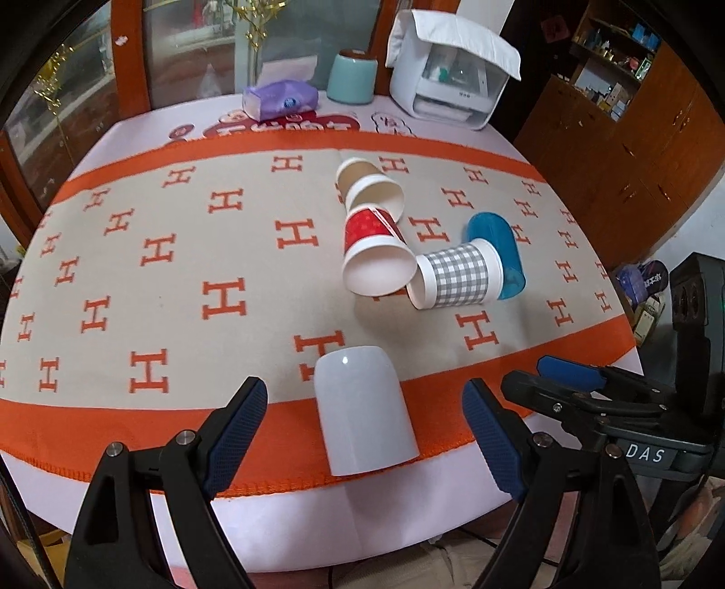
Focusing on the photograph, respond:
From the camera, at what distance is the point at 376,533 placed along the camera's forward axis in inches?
7.04

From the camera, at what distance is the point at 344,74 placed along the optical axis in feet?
1.50

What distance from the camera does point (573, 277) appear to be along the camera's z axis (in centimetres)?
38.9

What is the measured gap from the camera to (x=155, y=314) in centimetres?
22.7

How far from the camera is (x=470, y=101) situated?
494mm

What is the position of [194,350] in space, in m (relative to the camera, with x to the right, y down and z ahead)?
(-0.154, 0.040, 0.222)

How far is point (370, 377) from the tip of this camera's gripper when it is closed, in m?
0.06

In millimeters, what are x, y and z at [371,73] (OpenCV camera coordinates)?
(24, -529, 465)

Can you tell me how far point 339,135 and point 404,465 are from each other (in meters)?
0.51

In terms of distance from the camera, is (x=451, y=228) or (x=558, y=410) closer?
(x=558, y=410)

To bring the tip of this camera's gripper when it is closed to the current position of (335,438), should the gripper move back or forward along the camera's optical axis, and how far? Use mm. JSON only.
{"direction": "forward", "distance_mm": 47}

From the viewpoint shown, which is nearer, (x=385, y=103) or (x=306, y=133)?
(x=306, y=133)

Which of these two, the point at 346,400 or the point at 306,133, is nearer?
the point at 346,400

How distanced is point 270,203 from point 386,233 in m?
0.17

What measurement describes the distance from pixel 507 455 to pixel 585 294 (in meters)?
0.47

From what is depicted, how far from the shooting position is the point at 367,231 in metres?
0.25

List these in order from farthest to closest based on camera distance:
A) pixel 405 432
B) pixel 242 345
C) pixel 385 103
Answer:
pixel 385 103 > pixel 242 345 > pixel 405 432

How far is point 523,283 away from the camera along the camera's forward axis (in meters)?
0.28

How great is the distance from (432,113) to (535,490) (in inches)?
28.44

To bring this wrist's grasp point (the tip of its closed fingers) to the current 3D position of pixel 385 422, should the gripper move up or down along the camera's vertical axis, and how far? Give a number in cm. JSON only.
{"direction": "down", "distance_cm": 4.4}

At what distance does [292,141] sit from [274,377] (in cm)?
38.7

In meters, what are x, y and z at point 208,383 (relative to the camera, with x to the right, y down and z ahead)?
(-0.134, 0.067, 0.212)

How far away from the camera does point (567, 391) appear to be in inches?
4.19

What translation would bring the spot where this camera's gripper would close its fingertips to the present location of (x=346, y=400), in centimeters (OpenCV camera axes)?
(-1.0, 2.9, 5.4)

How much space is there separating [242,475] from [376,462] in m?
0.12

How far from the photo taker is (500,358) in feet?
0.93

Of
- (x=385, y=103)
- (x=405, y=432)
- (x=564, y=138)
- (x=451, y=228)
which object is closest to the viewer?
(x=405, y=432)
